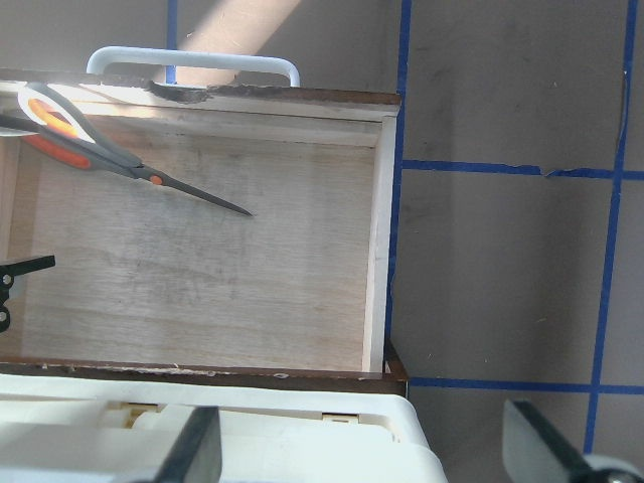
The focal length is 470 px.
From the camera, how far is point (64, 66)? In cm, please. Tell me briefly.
Around 48.4 cm.

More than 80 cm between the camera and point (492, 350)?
no

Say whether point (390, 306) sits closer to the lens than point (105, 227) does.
no

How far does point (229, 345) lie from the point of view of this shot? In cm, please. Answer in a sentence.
Point (229, 345) sits about 38.1 cm away.

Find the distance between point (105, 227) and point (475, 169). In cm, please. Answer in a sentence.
The distance is about 36.3 cm.

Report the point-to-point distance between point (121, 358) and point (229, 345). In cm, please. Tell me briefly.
Roughly 8.8 cm in a straight line.

